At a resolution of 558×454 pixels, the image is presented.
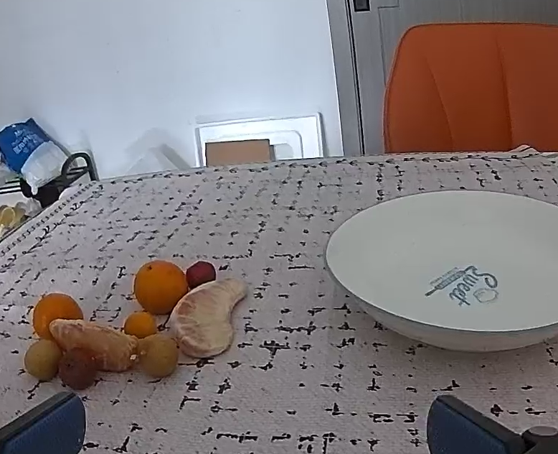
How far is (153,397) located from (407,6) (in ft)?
5.503

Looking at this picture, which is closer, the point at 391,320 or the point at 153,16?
the point at 391,320

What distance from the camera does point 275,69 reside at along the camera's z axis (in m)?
1.832

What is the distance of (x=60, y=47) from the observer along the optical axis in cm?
190.2

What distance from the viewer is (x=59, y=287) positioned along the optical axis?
444mm

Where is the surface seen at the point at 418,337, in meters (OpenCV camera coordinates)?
(0.080, 0.061, 0.293)

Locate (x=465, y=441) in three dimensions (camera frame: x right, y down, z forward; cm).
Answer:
(4.1, 4.5, 10.4)

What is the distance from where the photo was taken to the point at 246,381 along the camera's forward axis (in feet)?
1.000

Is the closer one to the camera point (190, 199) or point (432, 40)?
point (190, 199)

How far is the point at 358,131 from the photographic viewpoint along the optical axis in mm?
1862

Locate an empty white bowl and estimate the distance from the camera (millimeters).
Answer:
[382, 256], 397 millimeters

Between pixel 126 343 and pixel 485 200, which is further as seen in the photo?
pixel 485 200

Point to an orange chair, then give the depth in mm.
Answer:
(511, 90), 865 mm

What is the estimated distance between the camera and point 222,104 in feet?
6.280

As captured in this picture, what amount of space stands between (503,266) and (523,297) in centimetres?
4.6

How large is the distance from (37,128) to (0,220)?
0.425 m

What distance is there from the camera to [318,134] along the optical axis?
74.19 inches

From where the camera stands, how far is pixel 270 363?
318 mm

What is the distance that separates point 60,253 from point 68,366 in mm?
229
